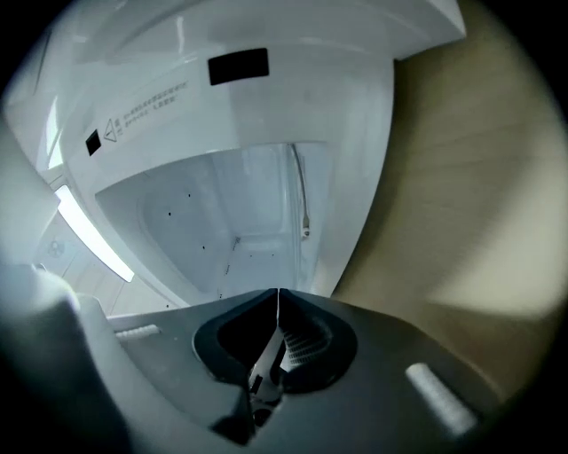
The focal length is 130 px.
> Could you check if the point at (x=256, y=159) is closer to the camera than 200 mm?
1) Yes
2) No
2
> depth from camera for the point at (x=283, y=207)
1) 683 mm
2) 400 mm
2
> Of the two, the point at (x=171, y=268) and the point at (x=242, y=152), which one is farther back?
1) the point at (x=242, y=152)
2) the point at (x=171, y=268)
1
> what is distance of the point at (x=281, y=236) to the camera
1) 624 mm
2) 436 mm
2
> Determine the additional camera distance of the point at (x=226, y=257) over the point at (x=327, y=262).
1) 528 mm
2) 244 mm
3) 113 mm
2
